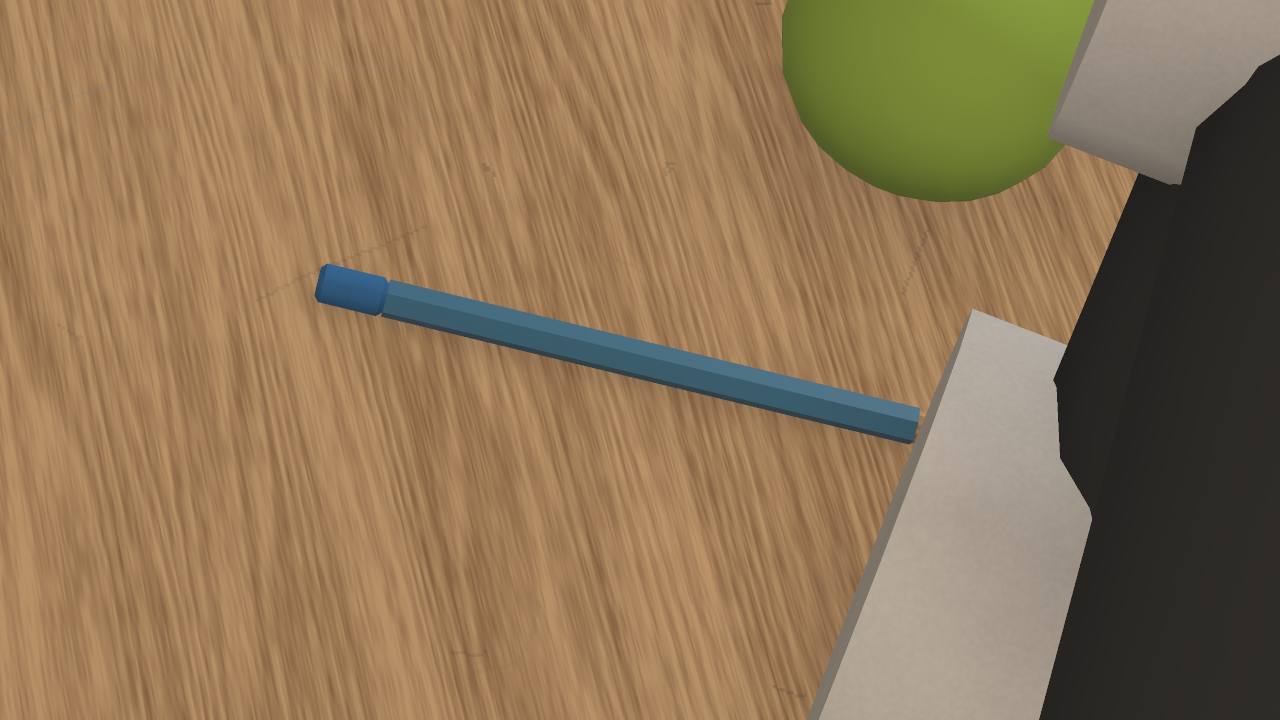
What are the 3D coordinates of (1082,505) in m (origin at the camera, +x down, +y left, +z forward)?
(0.018, -0.056, 0.578)

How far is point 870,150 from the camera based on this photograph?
2.995ft

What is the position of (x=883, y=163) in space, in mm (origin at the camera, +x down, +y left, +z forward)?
(-39, -49, 914)

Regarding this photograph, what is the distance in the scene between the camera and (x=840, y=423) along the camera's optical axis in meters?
0.890

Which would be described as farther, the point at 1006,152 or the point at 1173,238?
the point at 1006,152

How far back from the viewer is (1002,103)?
0.903 meters

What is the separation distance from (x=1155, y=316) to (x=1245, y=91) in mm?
29

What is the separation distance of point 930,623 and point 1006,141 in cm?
34.6

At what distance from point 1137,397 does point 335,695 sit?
12.86 inches

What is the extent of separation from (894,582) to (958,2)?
0.343 m

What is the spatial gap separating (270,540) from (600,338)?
0.272ft

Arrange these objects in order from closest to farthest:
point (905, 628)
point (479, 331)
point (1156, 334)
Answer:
point (1156, 334)
point (905, 628)
point (479, 331)

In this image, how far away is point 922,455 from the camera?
578mm

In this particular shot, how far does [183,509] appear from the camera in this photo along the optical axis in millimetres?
844

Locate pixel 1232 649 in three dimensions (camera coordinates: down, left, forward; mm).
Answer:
(31, -63, 485)

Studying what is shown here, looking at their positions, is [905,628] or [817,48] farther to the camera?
[817,48]

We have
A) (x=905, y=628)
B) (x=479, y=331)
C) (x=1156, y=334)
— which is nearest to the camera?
(x=1156, y=334)

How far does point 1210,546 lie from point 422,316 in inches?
15.88

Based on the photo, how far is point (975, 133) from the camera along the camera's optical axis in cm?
90.5

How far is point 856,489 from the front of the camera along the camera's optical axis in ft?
2.903

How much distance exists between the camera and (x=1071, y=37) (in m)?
0.909

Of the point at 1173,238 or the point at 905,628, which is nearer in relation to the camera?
the point at 1173,238

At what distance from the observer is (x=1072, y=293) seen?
93.4cm
